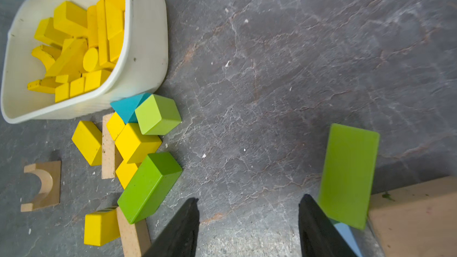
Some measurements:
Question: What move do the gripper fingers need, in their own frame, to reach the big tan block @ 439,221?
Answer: The fingertips need to go 11 cm right, 1 cm down and 0 cm forward.

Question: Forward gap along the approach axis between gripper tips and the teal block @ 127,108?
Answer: The teal block @ 127,108 is 12 cm ahead.

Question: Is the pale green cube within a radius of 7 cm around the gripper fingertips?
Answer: no

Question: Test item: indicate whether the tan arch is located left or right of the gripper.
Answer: For the tan arch, it's left.

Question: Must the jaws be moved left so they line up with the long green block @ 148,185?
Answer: yes

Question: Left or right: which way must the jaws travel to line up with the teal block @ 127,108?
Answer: Left, I think.

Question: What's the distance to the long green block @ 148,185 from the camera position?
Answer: About 18 cm from the camera.

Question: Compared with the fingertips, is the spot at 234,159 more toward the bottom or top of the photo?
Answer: The spot at 234,159 is closer to the top edge than the fingertips.

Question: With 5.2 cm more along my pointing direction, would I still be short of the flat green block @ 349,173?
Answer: no

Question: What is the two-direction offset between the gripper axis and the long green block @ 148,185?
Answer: The alignment correction needed for the long green block @ 148,185 in the gripper's own frame is 10 cm left and 6 cm down.

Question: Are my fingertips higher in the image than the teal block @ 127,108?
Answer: No.

